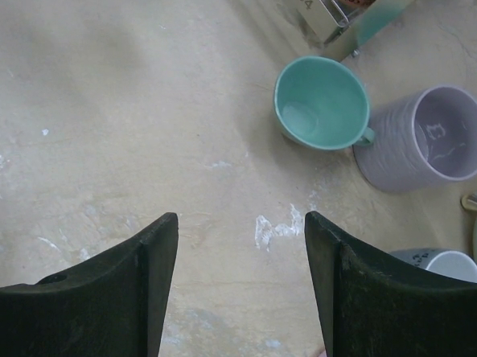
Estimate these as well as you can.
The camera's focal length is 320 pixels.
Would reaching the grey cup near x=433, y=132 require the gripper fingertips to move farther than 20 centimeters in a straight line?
Yes.
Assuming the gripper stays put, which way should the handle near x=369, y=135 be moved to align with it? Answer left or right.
left
